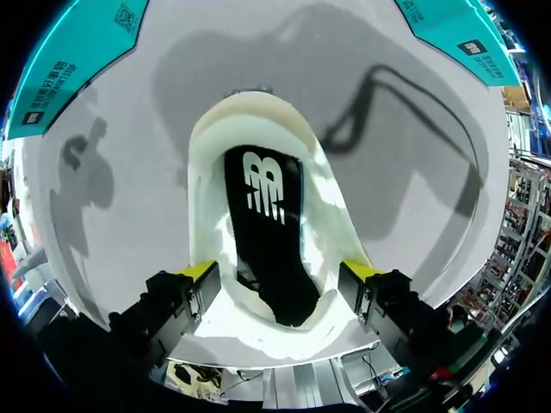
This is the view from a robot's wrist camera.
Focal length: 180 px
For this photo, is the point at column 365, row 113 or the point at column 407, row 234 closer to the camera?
point at column 365, row 113
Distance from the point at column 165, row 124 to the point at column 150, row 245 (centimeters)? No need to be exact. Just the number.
15
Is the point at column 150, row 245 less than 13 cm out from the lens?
Nope.
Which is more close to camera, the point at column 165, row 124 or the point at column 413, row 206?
point at column 165, row 124
